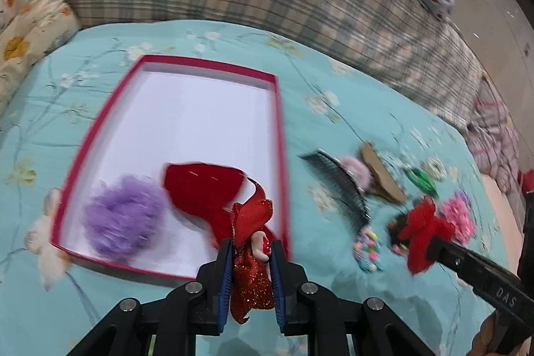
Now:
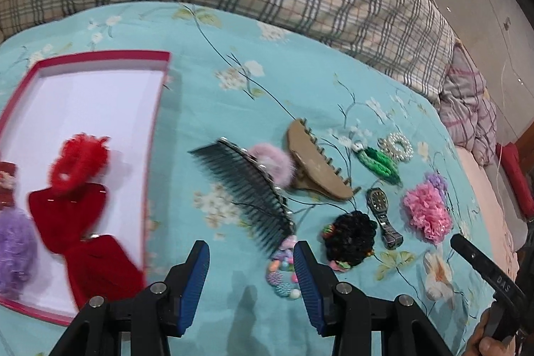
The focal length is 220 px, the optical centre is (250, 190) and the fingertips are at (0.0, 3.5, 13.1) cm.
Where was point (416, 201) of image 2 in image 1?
[449, 209]
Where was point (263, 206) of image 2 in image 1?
[349, 202]
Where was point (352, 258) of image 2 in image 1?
[409, 243]
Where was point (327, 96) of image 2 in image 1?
[383, 125]
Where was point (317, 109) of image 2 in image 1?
[377, 135]
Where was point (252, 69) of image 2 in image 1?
[330, 98]
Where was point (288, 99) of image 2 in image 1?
[358, 125]
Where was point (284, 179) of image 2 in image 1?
[364, 184]
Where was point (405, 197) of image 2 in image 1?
[441, 206]
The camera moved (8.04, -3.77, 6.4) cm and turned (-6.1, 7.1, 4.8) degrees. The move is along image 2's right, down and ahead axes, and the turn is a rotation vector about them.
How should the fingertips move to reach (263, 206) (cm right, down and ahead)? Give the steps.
Same point in image 1: (349, 202)
Lens distortion: too large to triangulate
Depth by eye ≈ 20.2 cm
Right of the camera = (x − centre x) × depth / focal length = (263 − 250) × 20.2 / 220 = 1.2 cm
Down from the camera = (y − centre y) × depth / focal length = (206 − 190) × 20.2 / 220 = 1.5 cm
Offset = (right, down, depth) − fingertips = (1.2, 1.5, 20.2) − (0.0, 3.5, 13.1) = (1.2, -2.0, 7.1) cm
Would closing now pinch that exact spot? no
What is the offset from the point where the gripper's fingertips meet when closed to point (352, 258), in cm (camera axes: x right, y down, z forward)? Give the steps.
Same point in image 1: (409, 243)
Lens distortion: large, but it has little effect on this depth
Without the rotation = (409, 243) rotated by (6.1, -7.1, -4.8) degrees = (371, 205)
Parallax in y = 205 − 258 = -53 px
Pixels from centre = 205 − 190 = 15 px
Depth = (focal length × move down − pixels from centre × move ahead) / parallax = (220 × (-3.77) − 15 × 6.4) / (-53) = (-829.4 − 96) / (-53) = -925.4 / (-53) = 17.5 cm
Right of the camera ≈ 9.1 cm
Down from the camera ≈ 6.1 cm
Offset = (right, down, depth) − fingertips = (9.1, 6.1, 17.5) − (0.0, 3.5, 13.1) = (9.1, 2.6, 4.4) cm
Would closing now pinch that exact spot? no
